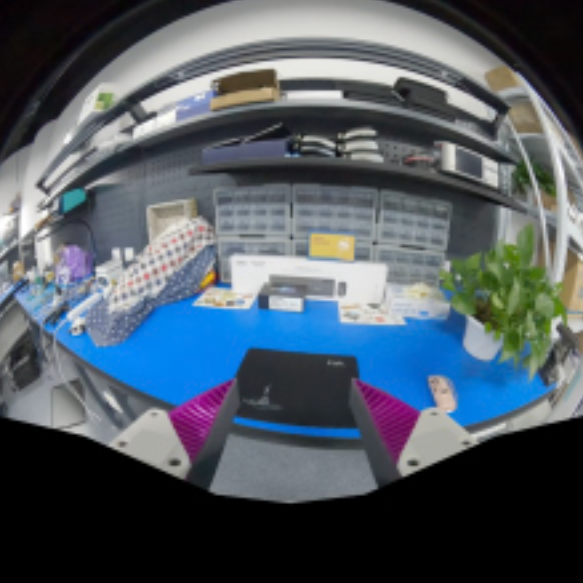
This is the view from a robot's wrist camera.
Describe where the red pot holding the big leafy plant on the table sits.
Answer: The pot is white, not red, and it sits on the right side of the table.
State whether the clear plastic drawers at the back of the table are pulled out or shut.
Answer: Shut
how far is the blue table seen at (x=153, y=355) from the black box seen at (x=302, y=389) in real life
In inches, please. Just the number.
Answer: 15.2
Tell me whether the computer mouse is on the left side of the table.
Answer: No, the mouse is on the right side of the table.
